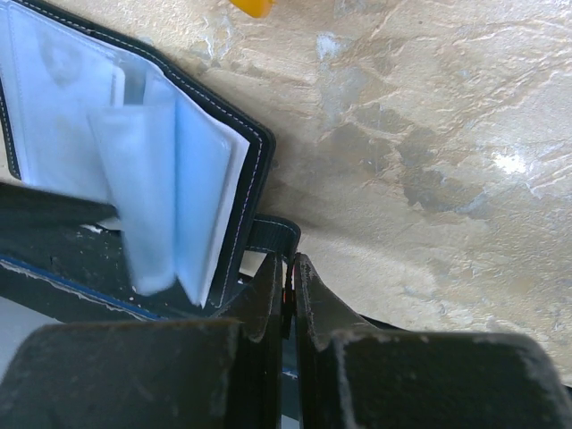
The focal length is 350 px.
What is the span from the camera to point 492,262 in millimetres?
148

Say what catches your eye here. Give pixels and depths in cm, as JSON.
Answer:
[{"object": "table", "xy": [429, 134], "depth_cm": 12.9}]

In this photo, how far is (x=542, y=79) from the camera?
4.35 inches

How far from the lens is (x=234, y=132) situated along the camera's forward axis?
0.382 ft

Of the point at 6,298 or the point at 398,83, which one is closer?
the point at 398,83

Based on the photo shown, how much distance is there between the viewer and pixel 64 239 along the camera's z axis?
0.745ft

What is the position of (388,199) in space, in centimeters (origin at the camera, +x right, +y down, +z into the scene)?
(4.0, -0.9, 14.8)

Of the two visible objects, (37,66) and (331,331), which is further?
(37,66)

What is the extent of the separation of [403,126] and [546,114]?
0.05 meters

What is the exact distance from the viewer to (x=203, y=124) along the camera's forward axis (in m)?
0.12

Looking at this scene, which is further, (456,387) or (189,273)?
(189,273)

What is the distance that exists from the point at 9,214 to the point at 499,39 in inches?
6.45

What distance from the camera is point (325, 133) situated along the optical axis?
0.14 metres

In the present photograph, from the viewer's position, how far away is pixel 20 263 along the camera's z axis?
255 millimetres

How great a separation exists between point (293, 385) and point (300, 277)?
145 mm

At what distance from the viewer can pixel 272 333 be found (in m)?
0.07

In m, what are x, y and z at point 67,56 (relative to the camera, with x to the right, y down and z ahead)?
(-0.094, -0.068, 0.145)
